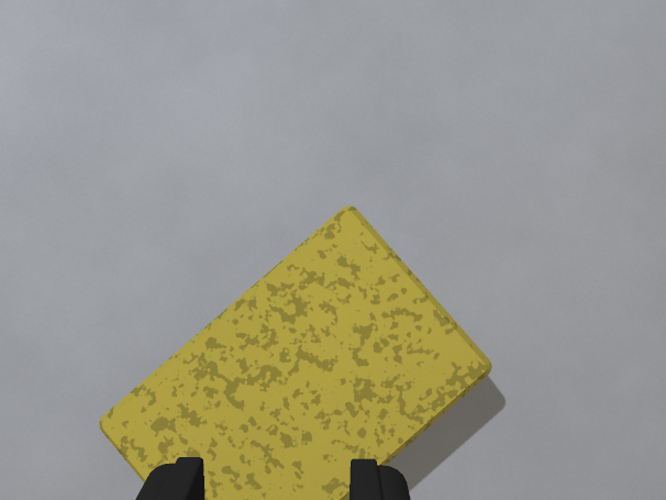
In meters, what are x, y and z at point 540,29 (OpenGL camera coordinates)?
(0.079, 0.084, -0.186)

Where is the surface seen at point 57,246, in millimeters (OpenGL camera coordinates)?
(-104, 1, -188)

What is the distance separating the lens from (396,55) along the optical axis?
0.19 meters

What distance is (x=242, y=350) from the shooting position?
0.491 feet

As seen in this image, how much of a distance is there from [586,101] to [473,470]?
143 millimetres

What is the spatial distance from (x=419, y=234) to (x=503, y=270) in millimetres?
34

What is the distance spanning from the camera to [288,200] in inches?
7.31

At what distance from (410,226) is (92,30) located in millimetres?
144

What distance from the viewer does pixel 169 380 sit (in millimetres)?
150

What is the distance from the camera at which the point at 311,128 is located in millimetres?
187

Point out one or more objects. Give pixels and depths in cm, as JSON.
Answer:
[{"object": "sponge", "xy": [302, 379], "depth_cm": 14.8}]

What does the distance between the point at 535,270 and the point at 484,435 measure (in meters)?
0.06

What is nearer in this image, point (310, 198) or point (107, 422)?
point (107, 422)

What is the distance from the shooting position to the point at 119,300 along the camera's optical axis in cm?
18.6

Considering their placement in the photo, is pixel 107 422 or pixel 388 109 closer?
pixel 107 422

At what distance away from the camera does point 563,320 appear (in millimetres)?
180

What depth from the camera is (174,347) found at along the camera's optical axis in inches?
7.25
